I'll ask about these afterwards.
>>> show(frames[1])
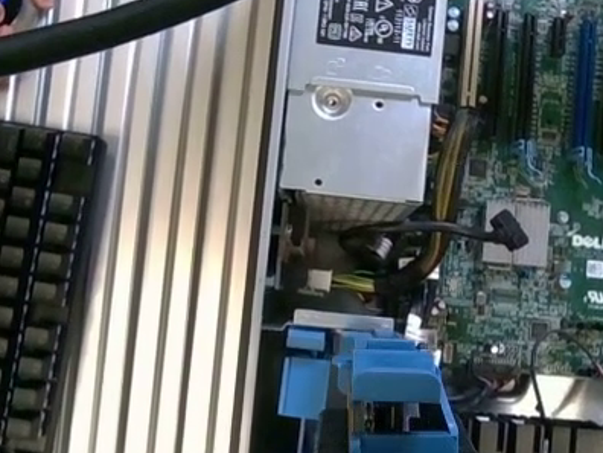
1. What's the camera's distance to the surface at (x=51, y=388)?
About 39.7 centimetres.
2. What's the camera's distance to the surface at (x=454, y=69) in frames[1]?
About 41.2 centimetres.
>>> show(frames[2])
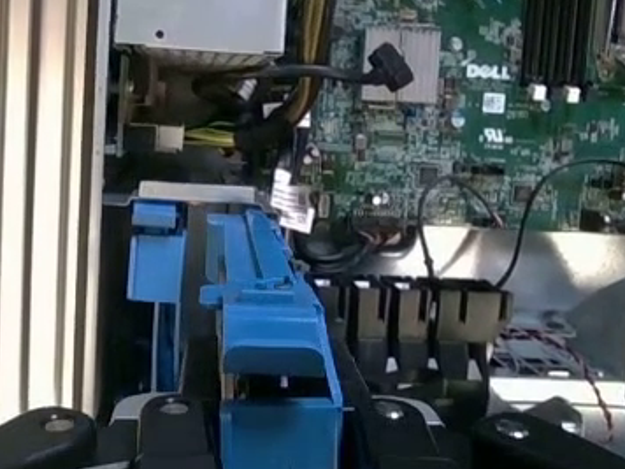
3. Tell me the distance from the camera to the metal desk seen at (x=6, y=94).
About 39.0 centimetres.
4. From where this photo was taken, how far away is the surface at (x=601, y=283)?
About 46.7 centimetres.
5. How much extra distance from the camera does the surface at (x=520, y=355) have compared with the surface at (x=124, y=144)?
About 12.5 centimetres.
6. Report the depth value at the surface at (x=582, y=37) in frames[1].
About 41.6 centimetres.
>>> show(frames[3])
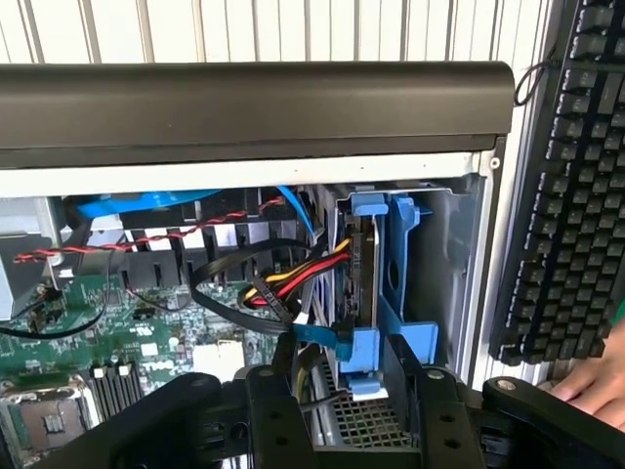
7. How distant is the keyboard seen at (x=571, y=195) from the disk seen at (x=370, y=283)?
About 25.3 centimetres.
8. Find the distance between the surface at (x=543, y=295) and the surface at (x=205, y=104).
About 36.8 centimetres.
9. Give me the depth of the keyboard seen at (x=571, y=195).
About 34.4 centimetres.
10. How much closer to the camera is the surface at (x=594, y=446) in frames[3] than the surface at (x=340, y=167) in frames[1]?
18.6 centimetres.
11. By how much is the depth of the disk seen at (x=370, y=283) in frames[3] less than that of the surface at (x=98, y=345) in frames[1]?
21.7 centimetres.
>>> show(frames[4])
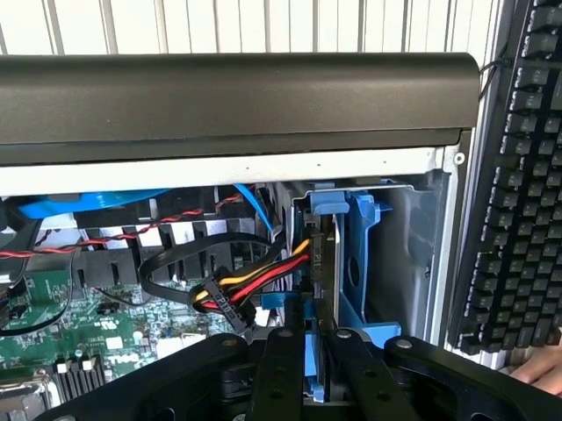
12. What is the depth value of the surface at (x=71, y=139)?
About 12.4 centimetres.
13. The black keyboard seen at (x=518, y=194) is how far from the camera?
About 31.6 centimetres.
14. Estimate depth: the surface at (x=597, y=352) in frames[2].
About 40.2 centimetres.
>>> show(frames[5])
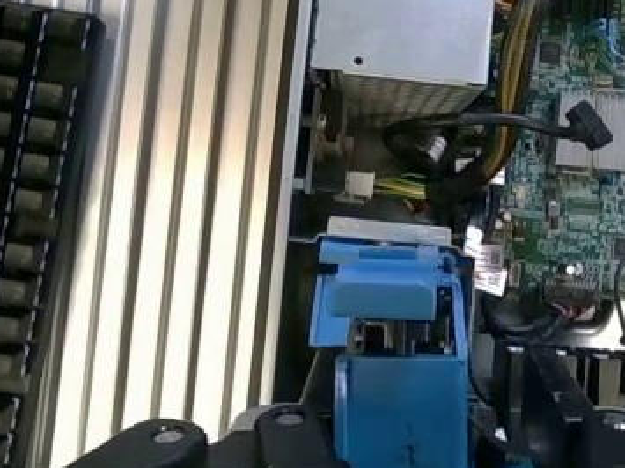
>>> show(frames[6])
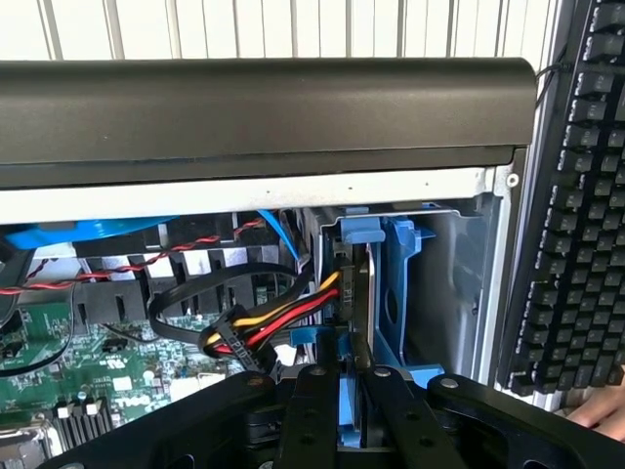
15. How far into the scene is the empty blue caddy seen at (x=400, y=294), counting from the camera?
About 19.6 centimetres.
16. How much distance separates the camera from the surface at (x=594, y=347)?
About 36.2 centimetres.
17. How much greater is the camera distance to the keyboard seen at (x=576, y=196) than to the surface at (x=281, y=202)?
About 17.1 centimetres.
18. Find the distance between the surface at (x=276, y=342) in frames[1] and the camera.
About 26.8 centimetres.
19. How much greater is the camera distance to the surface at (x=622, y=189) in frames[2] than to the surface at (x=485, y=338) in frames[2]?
About 7.8 centimetres.
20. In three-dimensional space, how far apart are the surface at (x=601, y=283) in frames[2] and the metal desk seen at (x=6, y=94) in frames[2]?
About 38.8 centimetres.
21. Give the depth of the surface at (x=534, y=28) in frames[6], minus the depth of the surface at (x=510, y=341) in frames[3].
-10.4 centimetres.
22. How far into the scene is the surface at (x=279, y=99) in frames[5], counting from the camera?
About 40.9 centimetres.
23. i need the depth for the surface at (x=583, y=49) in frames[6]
About 28.5 centimetres.
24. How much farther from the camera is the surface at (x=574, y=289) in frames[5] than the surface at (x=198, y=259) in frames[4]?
15.5 centimetres.
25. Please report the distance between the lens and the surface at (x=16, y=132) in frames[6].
About 11.6 centimetres.
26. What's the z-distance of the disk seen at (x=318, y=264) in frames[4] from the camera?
About 17.2 centimetres.
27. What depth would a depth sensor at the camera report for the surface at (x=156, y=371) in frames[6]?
About 31.5 centimetres.
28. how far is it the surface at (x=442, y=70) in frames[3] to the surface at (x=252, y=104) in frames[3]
About 8.2 centimetres.
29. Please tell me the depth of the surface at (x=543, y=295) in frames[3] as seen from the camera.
About 37.6 centimetres.
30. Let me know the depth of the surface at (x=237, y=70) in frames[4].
About 12.9 centimetres.
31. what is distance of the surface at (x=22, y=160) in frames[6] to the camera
About 11.8 centimetres.
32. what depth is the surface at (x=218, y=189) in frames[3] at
About 17.7 centimetres.
